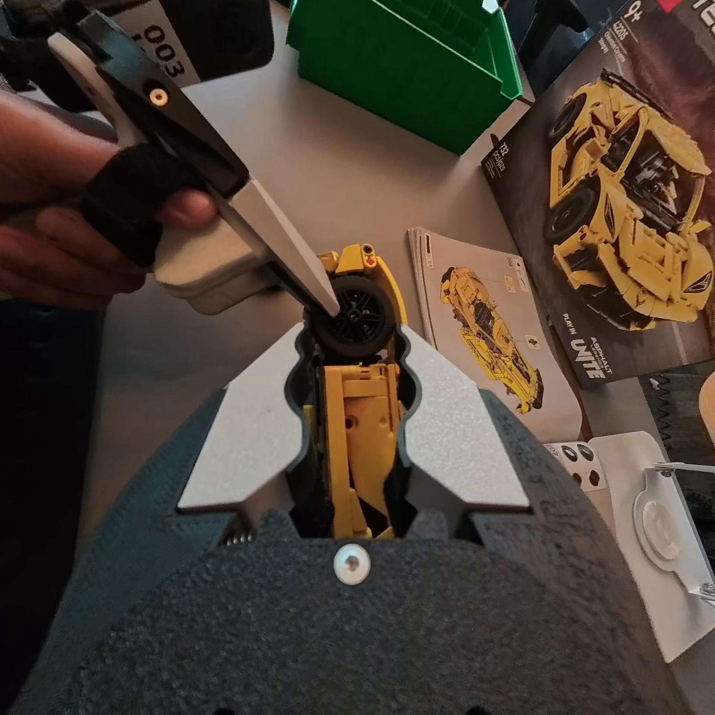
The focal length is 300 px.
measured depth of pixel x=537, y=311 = 42.4 cm
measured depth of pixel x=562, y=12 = 62.1 cm
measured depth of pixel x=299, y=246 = 13.3 cm
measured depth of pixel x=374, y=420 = 14.2 cm
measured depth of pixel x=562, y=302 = 40.8 cm
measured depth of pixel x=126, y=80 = 10.5 cm
